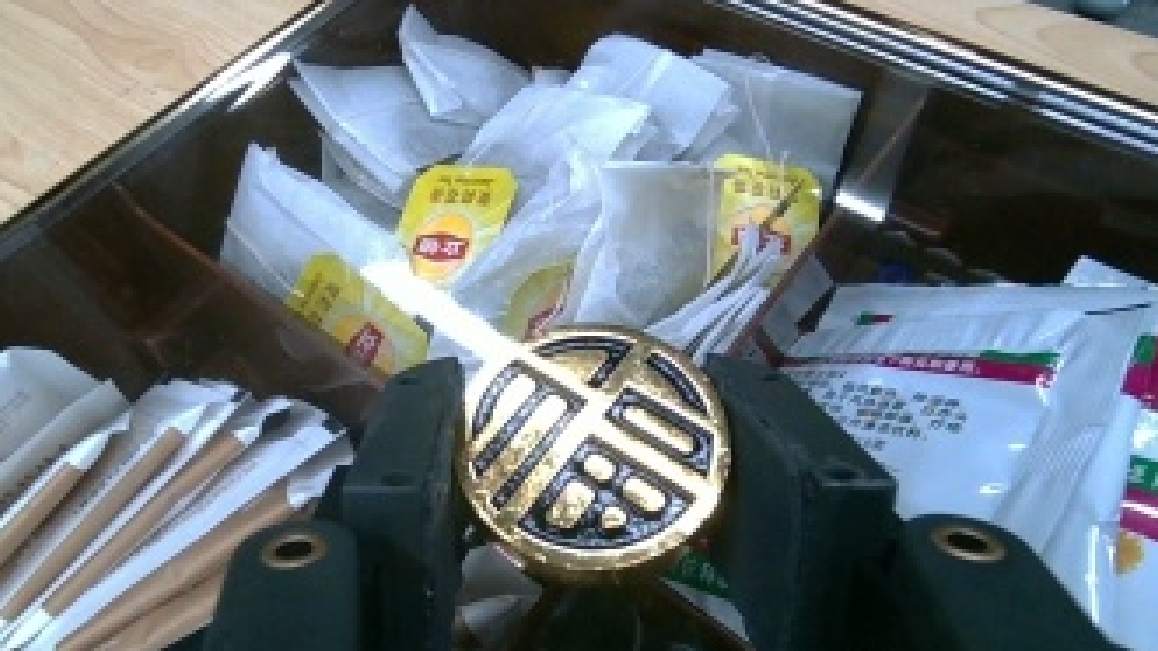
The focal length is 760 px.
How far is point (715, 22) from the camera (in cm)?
17.9
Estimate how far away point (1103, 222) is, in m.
0.154
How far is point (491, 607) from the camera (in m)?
0.110
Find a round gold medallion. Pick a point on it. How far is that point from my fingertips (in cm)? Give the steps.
Where the fingertips would meet: pixel (576, 408), depth ≈ 11.2 cm
Round gold medallion: pixel (592, 474), depth ≈ 8.5 cm
Ahead = object depth - fingertip depth = 8.5 - 11.2 = -2.7 cm
Right of the fingertips ≈ 0.0 cm
Down from the fingertips ≈ 0.6 cm
Total distance = sqrt(ahead^2 + right^2 + down^2) = sqrt((-2.7)^2 + 0.0^2 + 0.6^2) = 2.8 cm
